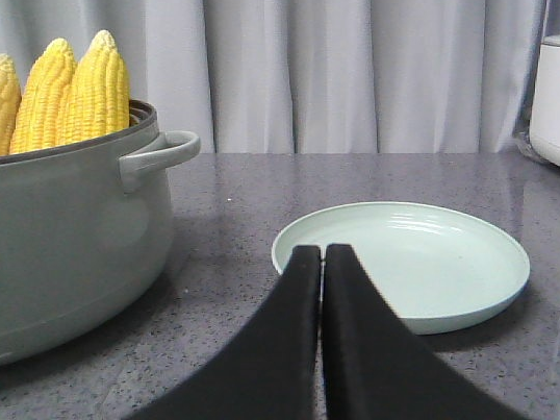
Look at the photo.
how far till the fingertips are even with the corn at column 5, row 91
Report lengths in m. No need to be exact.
I'd say 0.32 metres.
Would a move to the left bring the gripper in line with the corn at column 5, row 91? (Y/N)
Y
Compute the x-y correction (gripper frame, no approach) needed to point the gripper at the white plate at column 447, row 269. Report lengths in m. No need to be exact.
Move 0.10 metres to the right and 0.17 metres down.
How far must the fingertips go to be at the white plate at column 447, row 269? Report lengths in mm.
Estimated at 324 millimetres.
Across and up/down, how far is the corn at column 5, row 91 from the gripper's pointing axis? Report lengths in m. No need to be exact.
To line the gripper up with the corn at column 5, row 91 in its own frame, it should move 0.26 metres to the left and 0.04 metres down.
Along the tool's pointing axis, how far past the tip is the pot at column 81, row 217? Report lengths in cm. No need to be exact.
The pot at column 81, row 217: 18 centimetres.
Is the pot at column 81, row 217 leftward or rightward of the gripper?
Left for the pot at column 81, row 217.
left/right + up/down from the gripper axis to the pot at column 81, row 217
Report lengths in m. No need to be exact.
To line the gripper up with the pot at column 81, row 217 in its own frame, it should move 0.14 metres to the left and 0.08 metres down.
